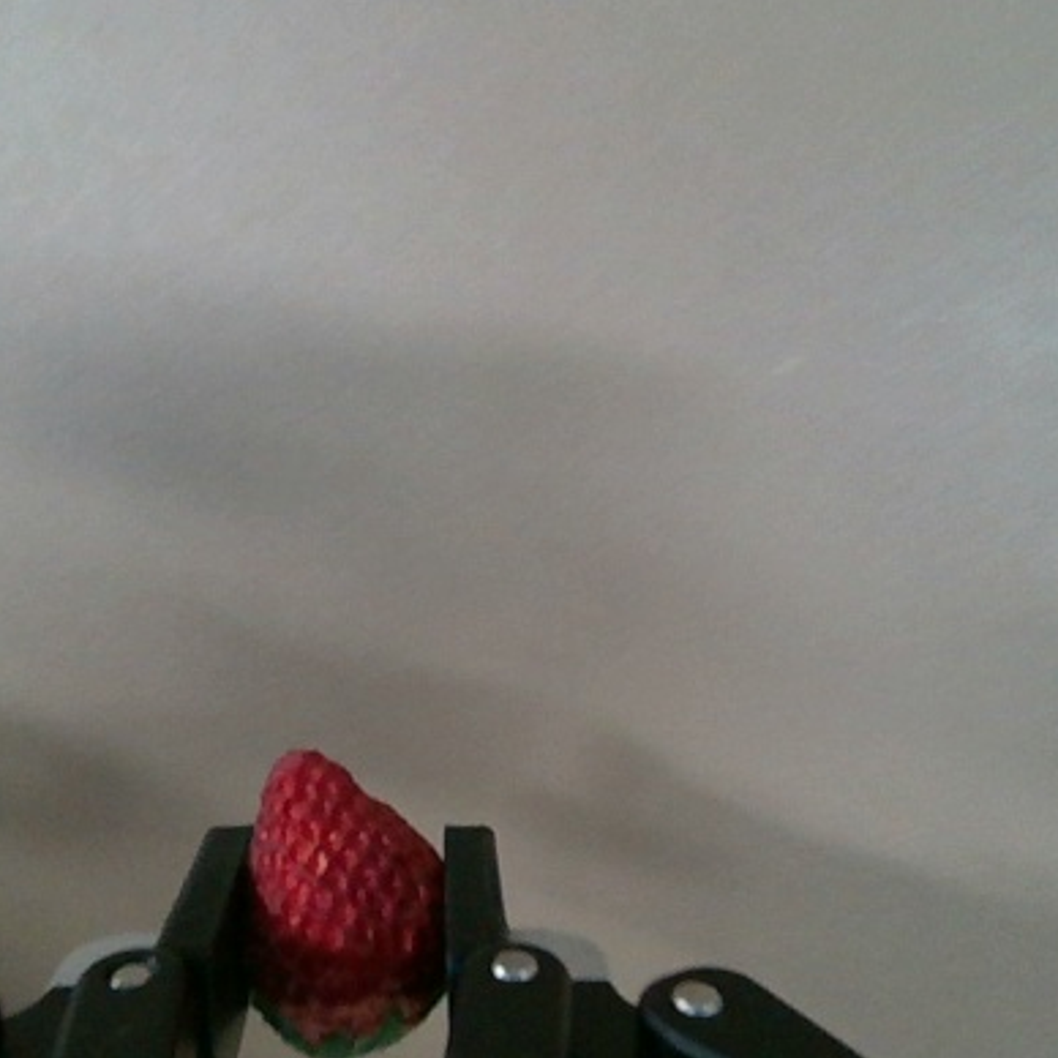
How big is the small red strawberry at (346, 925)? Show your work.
Actual size ≈ 3.6 cm
Edge pixels: (346, 773), (346, 1056)
Size in pixels = 1056 − 773 = 283 px
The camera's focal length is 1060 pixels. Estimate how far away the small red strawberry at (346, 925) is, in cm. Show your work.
Distance from the camera = focal length × actual size / size in pixels = 1060 × 3.6 / 283 = 13.5 cm
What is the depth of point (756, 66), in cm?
19.1
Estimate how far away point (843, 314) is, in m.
0.191
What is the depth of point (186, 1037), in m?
0.114
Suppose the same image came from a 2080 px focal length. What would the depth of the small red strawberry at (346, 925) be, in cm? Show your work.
Distance from the camera = focal length × actual size / size in pixels = 2080 × 3.6 / 283 = 26.5 cm
